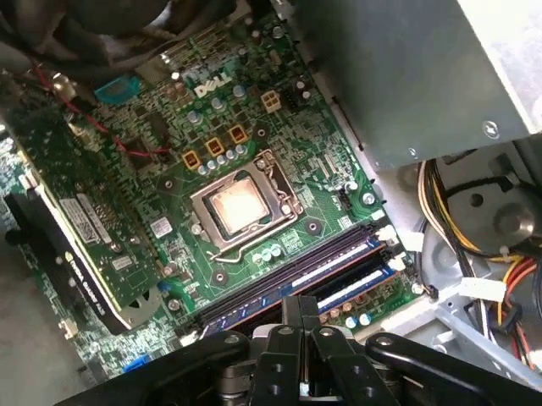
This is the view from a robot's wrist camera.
- The motherboard seen at [170, 168] — depth? Answer in cm. No need to be exact. Answer in a sentence.
- It's 24 centimetres away.
- The point at [229, 212] — depth? Answer in cm. No need to be exact. Answer in a sentence.
- It's 23 centimetres away.
- The point at [301, 240] — depth? Answer in cm. No need to be exact. Answer in a sentence.
- It's 24 centimetres away.
- The point at [400, 71] — depth? Answer in cm. No need to be exact. Answer in a sentence.
- It's 14 centimetres away.
- The point at [346, 289] — depth? Answer in cm. No need to be exact. Answer in a sentence.
- It's 21 centimetres away.
